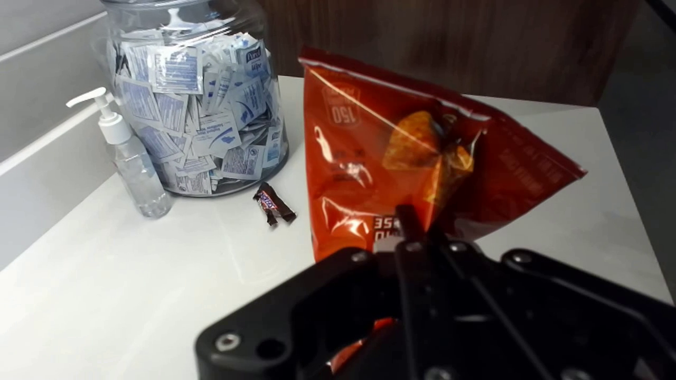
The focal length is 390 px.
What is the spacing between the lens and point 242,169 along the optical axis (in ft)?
1.788

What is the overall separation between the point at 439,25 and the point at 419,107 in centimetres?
63.9

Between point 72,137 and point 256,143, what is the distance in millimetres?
254

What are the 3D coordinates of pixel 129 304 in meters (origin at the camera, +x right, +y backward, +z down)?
(-0.235, -0.432, 0.126)

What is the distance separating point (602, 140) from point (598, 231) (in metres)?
0.224

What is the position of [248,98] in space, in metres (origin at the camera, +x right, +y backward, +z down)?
(-0.119, -0.498, -0.119)

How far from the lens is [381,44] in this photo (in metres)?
0.773

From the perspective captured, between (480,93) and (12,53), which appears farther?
(480,93)

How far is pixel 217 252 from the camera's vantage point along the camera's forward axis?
1.583 ft

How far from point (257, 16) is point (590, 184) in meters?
0.514

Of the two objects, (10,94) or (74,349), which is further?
(10,94)

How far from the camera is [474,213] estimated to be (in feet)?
0.531

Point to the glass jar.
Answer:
(248, 21)

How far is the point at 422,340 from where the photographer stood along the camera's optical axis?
78 mm

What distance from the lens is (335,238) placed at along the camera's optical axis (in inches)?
6.86

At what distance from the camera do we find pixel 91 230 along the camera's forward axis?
52.4 centimetres

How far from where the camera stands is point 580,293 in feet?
0.341

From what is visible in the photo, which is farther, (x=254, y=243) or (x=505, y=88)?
(x=505, y=88)
